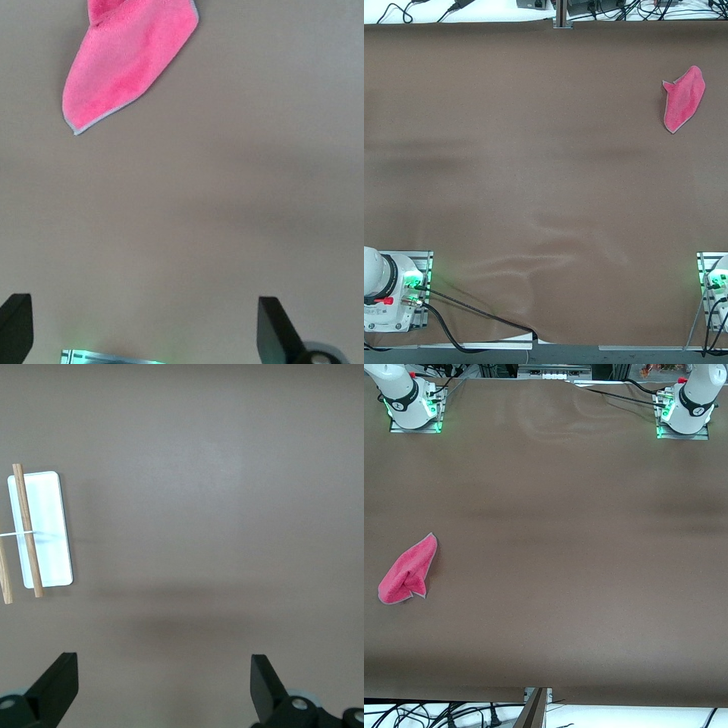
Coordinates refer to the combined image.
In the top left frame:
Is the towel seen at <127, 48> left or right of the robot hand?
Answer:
left
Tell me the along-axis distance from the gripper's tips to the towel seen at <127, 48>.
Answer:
14.2 inches
